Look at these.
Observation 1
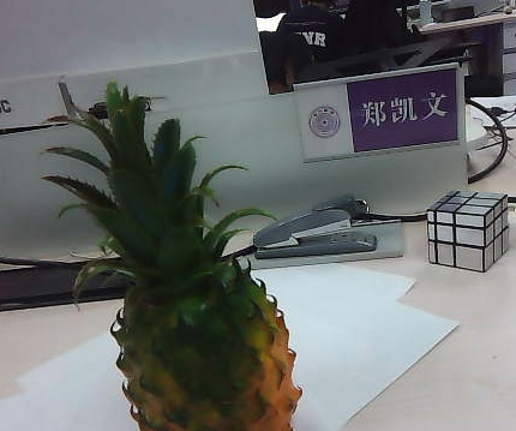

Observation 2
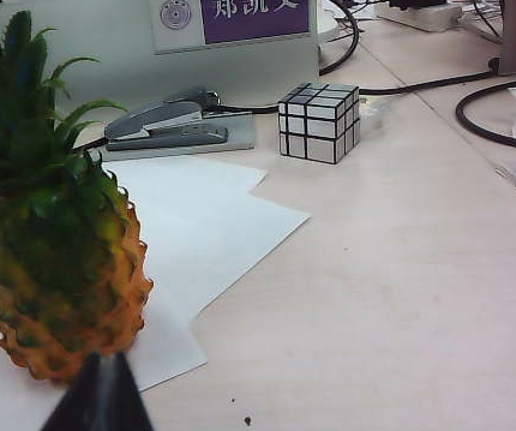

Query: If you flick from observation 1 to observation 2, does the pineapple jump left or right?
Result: left
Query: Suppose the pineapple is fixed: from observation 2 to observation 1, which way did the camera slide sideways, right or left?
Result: left
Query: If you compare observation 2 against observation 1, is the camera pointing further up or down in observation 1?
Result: up
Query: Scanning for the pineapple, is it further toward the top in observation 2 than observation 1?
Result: yes
